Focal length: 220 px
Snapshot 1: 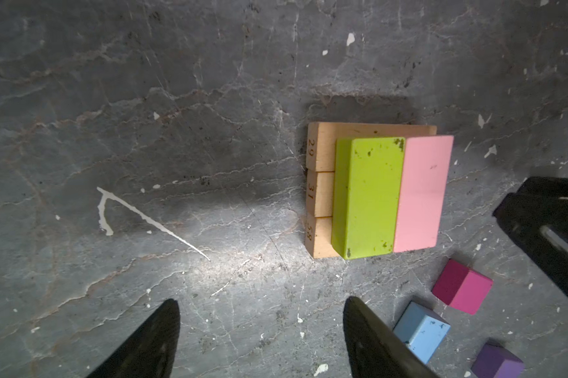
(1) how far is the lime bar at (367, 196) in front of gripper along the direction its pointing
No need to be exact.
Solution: Roughly 39 millimeters.
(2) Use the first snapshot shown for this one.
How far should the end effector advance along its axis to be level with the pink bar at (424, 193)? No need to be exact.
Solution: About 46 millimeters along the axis.
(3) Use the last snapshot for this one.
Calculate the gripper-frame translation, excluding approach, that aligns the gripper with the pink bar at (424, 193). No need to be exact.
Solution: 91 millimeters right and 29 millimeters up, roughly.
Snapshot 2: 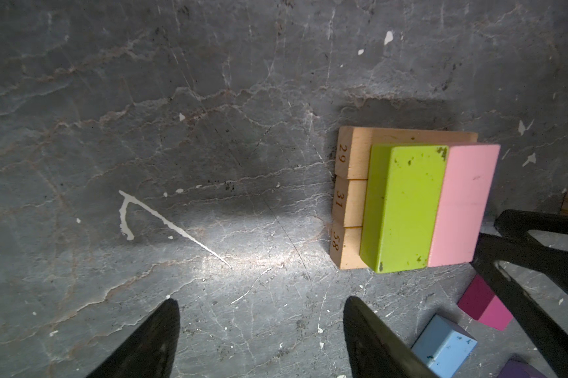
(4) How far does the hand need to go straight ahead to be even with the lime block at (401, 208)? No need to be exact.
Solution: About 29 millimeters, forward only.
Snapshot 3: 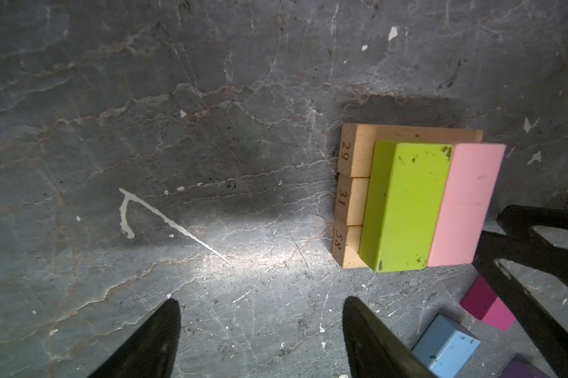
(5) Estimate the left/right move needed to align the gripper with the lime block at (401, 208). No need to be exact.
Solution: Looks like 66 millimeters right.
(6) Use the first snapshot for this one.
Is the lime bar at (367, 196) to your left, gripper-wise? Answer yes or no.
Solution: No.
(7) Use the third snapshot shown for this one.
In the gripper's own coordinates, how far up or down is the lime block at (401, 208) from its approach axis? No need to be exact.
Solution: Approximately 33 millimeters up.
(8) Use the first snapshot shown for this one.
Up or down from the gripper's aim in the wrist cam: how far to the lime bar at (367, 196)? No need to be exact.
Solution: Roughly 31 millimeters up.
